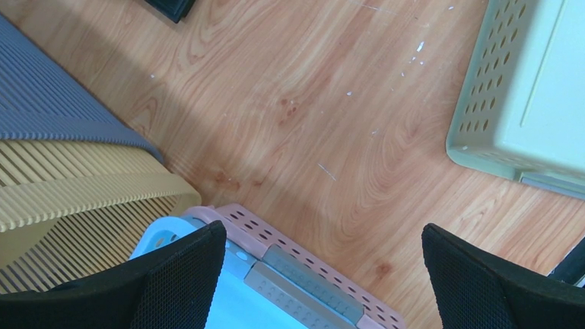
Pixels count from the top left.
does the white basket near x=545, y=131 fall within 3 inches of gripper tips No
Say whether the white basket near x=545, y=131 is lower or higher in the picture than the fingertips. Higher
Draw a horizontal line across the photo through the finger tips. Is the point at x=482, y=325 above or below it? Below
